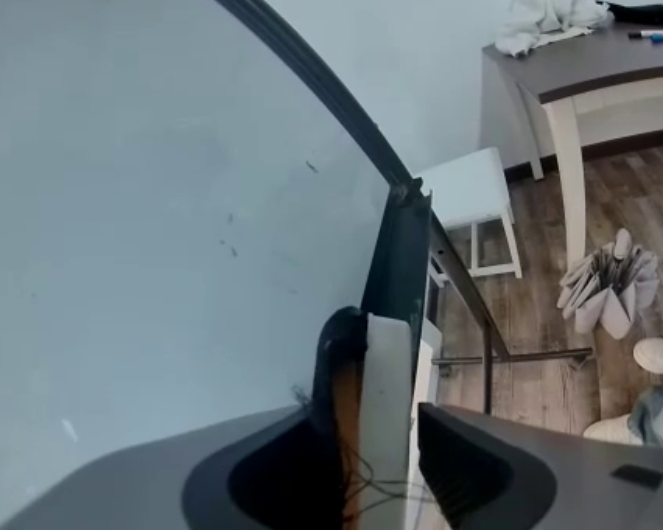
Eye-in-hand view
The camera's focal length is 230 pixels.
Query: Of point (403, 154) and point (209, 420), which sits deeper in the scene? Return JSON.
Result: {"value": "point (403, 154)"}
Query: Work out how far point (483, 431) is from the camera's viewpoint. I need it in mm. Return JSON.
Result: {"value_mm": 51}
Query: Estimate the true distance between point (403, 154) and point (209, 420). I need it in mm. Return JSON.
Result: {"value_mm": 1349}
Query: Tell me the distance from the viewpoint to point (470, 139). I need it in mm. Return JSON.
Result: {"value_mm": 1033}
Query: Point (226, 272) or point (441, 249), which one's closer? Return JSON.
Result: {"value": "point (226, 272)"}
